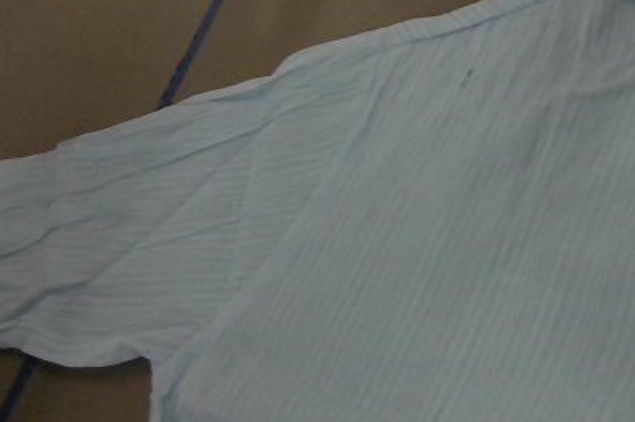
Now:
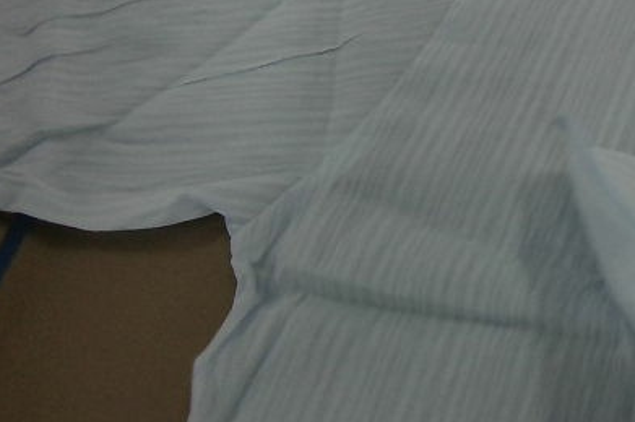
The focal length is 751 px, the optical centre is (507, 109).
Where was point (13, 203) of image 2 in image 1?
[24, 345]
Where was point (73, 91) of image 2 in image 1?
[69, 255]
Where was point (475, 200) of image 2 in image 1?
[312, 349]
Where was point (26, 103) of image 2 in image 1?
[40, 264]
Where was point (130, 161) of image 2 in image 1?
[98, 313]
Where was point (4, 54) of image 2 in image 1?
[29, 224]
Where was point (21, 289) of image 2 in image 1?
[26, 411]
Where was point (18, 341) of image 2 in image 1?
out of view
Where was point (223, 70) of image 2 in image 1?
[163, 238]
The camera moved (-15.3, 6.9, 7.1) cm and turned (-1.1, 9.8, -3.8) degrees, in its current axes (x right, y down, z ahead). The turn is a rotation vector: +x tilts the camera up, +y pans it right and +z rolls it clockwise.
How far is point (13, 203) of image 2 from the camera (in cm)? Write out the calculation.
Match in image 1: (24, 345)
Lens distortion: small
Corrected for the turn = (24, 345) rotated by (1.1, -9.8, 3.8) degrees = (-196, 320)
Disparity in x = -196 − 13 = -209 px
Pixels from centre = -196 − 507 = -703 px
Depth = (focal length × move right − pixels from centre × move ahead) / disparity = (751 × (-15.3) − (-703) × 7.1) / (-209) = (-11490.3 − (-4991.3)) / (-209) = -6499 / (-209) = 31.1 cm
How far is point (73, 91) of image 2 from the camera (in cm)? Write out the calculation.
Match in image 1: (69, 255)
Lens distortion: small
Corrected for the turn = (69, 255) rotated by (1.1, -9.8, 3.8) degrees = (-132, 220)
Disparity in x = -132 − 73 = -205 px
Pixels from centre = -132 − 507 = -639 px
Depth = (focal length × move right − pixels from centre × move ahead) / disparity = (751 × (-15.3) − (-639) × 7.1) / (-205) = (-11490.3 − (-4536.9)) / (-205) = -6953.4 / (-205) = 33.9 cm
